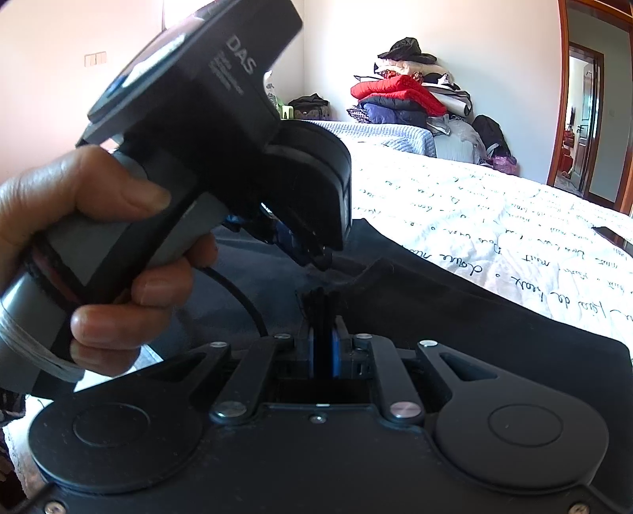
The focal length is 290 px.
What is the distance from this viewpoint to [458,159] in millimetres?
1792

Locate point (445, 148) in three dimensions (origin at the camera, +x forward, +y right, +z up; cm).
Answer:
(181.8, 87.4, 74.6)

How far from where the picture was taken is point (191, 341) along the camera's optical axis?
18.0 cm

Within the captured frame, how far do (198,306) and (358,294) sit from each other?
0.395ft

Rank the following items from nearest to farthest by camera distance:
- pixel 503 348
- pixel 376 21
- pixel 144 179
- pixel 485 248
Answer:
pixel 144 179, pixel 503 348, pixel 485 248, pixel 376 21

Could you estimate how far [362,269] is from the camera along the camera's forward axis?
9.63 inches

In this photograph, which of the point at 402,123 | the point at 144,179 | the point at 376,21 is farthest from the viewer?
the point at 376,21

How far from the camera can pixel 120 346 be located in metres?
0.09

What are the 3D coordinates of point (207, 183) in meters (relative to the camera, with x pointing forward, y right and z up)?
(0.114, -0.046, 0.031)

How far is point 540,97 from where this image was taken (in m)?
1.60

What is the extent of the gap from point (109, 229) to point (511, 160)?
2.47 meters

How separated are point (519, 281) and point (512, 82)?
2465 mm

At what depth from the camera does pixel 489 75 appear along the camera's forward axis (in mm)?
1784

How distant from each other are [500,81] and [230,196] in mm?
2637

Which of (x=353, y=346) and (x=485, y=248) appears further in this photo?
(x=485, y=248)

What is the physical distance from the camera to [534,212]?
398mm

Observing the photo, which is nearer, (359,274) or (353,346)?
(353,346)

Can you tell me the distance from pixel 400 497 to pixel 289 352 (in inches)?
2.52

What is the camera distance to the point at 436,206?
1.289ft

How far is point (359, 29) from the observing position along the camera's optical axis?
87.86 inches

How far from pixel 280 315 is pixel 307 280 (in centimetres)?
4.1

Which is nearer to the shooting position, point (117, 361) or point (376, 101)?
point (117, 361)

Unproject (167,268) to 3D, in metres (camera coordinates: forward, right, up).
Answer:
(0.104, -0.059, -0.005)
